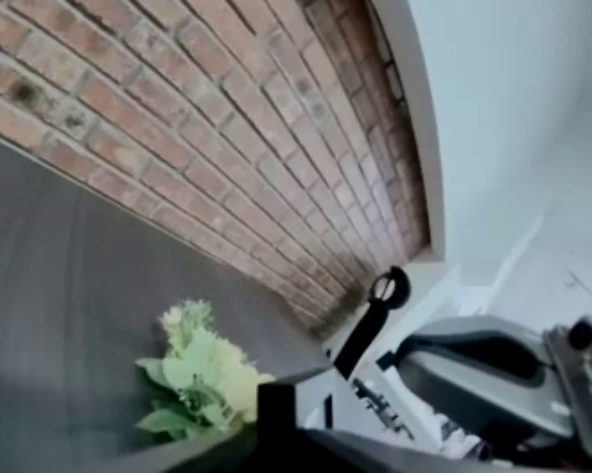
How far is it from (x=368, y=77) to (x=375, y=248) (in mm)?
666

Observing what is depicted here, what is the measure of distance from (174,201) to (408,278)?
2.719 ft

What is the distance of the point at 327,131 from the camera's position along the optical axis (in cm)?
68.2

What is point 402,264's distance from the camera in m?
1.391

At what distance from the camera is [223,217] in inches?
25.22

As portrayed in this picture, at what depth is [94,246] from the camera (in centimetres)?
31.2

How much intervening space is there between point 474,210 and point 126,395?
4.716 feet

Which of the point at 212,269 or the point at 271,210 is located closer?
the point at 212,269

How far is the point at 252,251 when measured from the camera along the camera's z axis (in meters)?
0.752

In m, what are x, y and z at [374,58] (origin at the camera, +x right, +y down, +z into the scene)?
(0.192, -0.441, 0.631)

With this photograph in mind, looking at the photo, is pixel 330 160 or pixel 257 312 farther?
pixel 330 160

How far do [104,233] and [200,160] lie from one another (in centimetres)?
24.8

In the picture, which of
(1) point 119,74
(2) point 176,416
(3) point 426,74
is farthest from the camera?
(3) point 426,74

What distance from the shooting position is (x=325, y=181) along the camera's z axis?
771mm

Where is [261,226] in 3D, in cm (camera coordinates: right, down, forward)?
(-9.2, -2.8, 72.5)

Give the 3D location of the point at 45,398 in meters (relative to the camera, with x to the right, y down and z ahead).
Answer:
(-0.174, 0.104, 0.120)

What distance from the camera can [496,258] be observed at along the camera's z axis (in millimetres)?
1232

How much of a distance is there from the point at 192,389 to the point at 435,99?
2.519ft

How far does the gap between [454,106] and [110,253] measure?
2.811 ft

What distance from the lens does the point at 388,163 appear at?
0.881 meters

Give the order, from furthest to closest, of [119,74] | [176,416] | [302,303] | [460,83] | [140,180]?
[302,303], [460,83], [140,180], [119,74], [176,416]

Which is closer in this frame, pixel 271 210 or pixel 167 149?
pixel 167 149

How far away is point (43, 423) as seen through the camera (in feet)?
0.344
